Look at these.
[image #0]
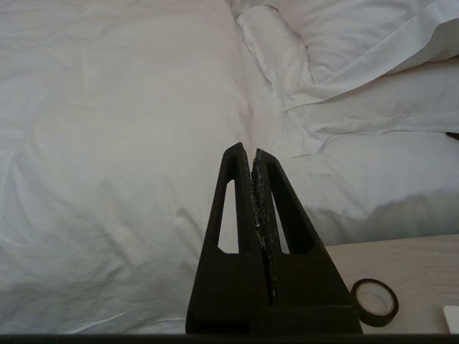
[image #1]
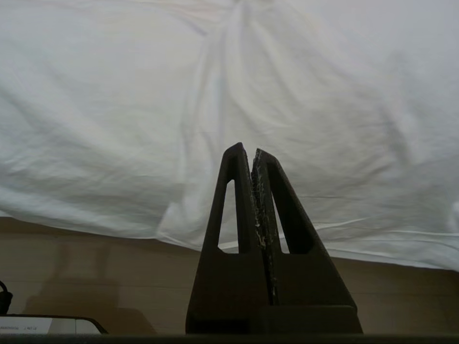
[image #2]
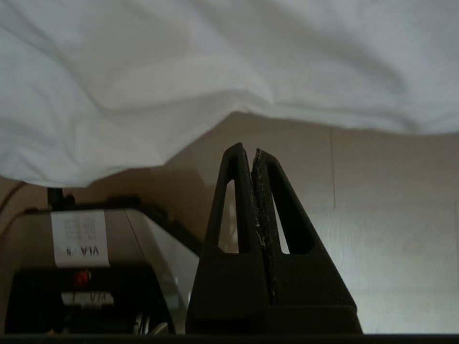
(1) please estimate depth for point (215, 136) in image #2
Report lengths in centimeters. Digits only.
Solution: 74.6
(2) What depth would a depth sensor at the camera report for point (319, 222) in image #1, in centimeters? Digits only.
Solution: 37.6
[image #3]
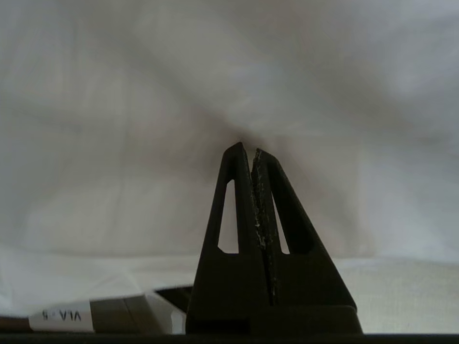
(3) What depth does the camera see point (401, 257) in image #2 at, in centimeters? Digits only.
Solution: 71.1
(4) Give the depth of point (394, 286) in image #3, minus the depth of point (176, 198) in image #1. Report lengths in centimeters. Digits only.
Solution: 23.4
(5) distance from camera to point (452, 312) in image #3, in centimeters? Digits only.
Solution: 60.1
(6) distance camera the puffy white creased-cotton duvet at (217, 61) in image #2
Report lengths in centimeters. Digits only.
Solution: 24.9
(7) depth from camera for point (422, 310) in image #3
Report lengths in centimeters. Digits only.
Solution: 60.7
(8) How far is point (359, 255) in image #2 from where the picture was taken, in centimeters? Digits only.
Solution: 72.2
